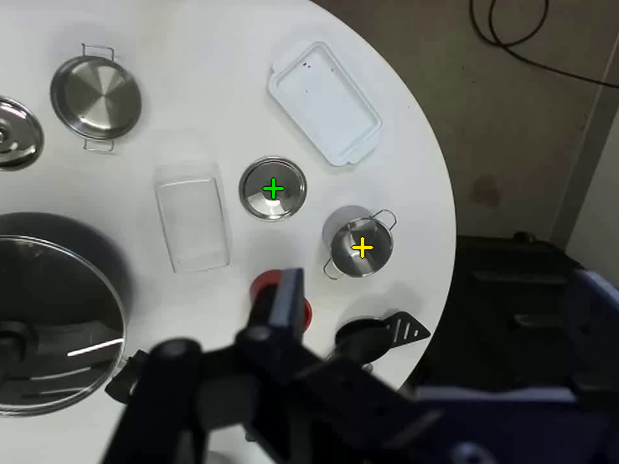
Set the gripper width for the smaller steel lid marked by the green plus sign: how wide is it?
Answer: The real width of the smaller steel lid marked by the green plus sign is roughly 9.6 cm.
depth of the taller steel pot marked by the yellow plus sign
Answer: The range from the camera to the taller steel pot marked by the yellow plus sign is 66.7 cm.
